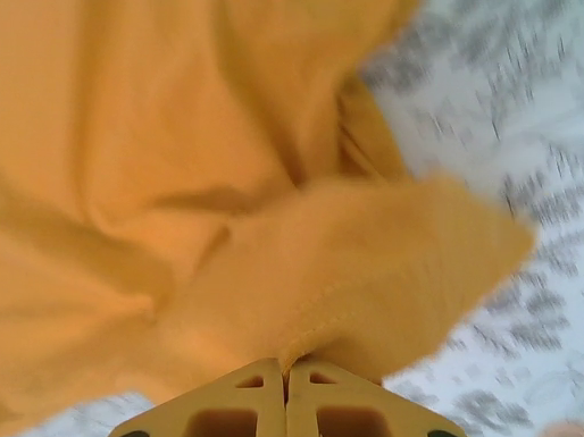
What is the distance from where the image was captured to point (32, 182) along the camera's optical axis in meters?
0.28

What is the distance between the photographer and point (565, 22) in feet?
0.61

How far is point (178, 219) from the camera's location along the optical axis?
24.0 cm

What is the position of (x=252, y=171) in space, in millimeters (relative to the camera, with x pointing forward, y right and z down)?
(226, -20, -23)

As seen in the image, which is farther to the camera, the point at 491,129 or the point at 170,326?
the point at 170,326

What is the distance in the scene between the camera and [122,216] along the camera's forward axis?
0.836 feet

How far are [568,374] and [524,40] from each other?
150 millimetres

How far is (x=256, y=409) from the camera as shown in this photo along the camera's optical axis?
7.1cm

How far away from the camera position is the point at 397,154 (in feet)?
0.69

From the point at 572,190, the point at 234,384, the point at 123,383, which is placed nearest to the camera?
the point at 234,384

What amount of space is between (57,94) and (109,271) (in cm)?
10.8

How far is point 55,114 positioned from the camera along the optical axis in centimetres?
26.0

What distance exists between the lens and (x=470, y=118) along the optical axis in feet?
0.66

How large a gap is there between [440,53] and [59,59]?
20.8 cm

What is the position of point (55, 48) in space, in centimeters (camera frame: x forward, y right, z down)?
(25.3, -13.6, -9.8)

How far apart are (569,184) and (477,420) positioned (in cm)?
12.1

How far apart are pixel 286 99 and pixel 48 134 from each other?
0.492 ft

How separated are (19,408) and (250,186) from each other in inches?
9.67

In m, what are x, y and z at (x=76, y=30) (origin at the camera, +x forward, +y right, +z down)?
(0.247, -0.121, -0.106)

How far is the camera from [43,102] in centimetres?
26.2

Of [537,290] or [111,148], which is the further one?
[111,148]

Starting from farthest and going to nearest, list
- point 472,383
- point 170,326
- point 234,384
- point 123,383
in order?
point 123,383
point 170,326
point 472,383
point 234,384
